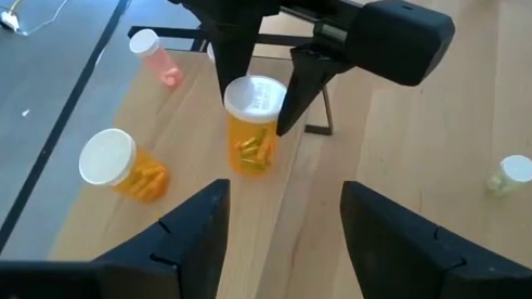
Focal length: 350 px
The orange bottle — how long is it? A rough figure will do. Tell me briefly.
Somewhere around 0.08 m.
